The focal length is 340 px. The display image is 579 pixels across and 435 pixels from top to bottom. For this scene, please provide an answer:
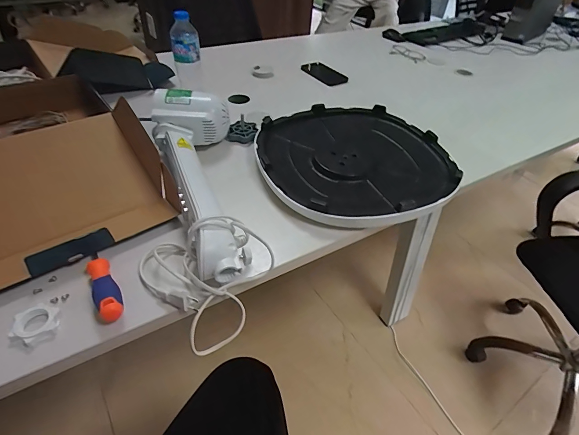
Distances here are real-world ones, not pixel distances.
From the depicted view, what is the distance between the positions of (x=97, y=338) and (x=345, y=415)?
0.97 m

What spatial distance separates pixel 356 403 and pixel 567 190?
0.92m

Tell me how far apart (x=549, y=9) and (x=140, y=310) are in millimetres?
2159

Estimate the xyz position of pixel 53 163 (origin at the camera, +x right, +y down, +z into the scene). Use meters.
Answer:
(-0.426, -0.098, 0.617)

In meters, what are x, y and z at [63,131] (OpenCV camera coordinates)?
(-0.420, -0.160, 0.637)

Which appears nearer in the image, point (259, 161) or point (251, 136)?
point (259, 161)

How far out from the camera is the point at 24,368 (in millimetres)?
399

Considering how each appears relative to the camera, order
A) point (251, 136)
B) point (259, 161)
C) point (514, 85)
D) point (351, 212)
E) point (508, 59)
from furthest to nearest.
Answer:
point (508, 59) → point (514, 85) → point (251, 136) → point (259, 161) → point (351, 212)

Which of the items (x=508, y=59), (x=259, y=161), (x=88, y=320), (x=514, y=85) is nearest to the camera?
(x=88, y=320)

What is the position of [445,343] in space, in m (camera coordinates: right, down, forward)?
(0.592, 0.477, 1.302)

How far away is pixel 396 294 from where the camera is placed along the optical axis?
128.4cm

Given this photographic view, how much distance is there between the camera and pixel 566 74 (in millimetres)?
1394

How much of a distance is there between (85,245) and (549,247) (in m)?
1.14

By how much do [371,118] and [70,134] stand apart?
2.149 ft

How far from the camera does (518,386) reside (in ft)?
3.95

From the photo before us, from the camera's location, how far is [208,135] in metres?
0.74

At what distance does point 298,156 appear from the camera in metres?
0.75

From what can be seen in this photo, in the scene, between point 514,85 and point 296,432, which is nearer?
point 296,432

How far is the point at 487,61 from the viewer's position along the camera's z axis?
1379mm

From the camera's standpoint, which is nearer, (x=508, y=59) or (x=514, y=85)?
(x=514, y=85)

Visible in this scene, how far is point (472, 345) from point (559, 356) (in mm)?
263

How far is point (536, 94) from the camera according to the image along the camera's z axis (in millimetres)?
1294

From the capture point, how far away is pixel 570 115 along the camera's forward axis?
49.15 inches
